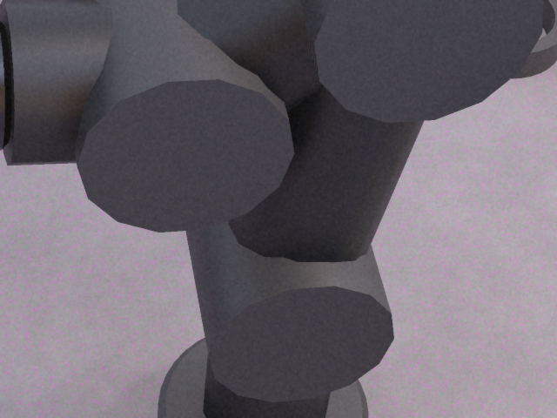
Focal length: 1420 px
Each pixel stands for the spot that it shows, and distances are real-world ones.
How far is the point at (x=309, y=373) from the point at (x=264, y=396)? Answer: My estimate is 1.0 inches.
Figure out whether the point at (x=266, y=307) or the point at (x=88, y=215) is nearer the camera. Answer: Closer: the point at (x=266, y=307)
How far into the scene is the point at (x=229, y=99), counting from the camera? Answer: The camera is 21.6 inches from the point at (x=229, y=99).
How far does the point at (x=264, y=396) lie from the point of view of this shot? Answer: Estimated at 26.8 inches.
Quick one: how much further out is the point at (x=117, y=325) than the point at (x=309, y=373)? Answer: by 6.7 inches
What's the distance to the point at (x=176, y=368) from the camera position? Answer: Depth: 30.8 inches.
